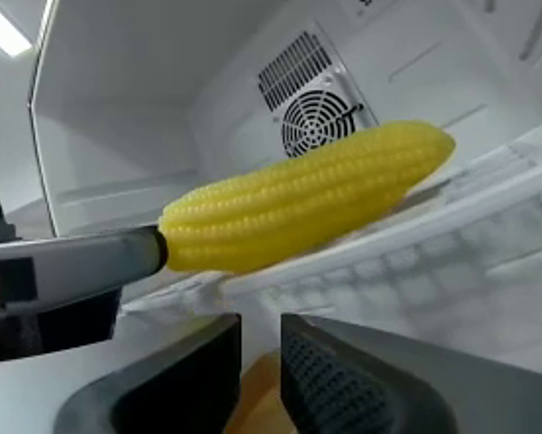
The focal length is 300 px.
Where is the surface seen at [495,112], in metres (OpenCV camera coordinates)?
(0.171, -0.071, 0.184)

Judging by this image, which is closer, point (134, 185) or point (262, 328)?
point (134, 185)

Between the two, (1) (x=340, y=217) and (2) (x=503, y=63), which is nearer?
(1) (x=340, y=217)

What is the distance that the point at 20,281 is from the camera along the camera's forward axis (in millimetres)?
101

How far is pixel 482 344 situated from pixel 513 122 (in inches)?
7.47

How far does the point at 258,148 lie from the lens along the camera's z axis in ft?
1.109

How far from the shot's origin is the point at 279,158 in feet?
1.051

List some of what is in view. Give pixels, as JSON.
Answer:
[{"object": "corn", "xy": [307, 199]}]

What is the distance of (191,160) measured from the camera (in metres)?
0.383

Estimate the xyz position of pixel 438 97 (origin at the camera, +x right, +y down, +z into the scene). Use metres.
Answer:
(0.136, -0.091, 0.208)

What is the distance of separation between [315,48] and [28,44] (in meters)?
2.479

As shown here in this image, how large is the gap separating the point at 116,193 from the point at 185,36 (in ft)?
0.608

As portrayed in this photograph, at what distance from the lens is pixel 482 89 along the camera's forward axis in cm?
18.6

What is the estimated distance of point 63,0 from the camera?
0.159 metres

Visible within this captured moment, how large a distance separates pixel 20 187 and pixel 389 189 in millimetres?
3257

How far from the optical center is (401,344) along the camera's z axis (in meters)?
0.083

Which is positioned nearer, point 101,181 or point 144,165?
point 101,181

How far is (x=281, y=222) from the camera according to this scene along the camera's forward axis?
0.427 feet
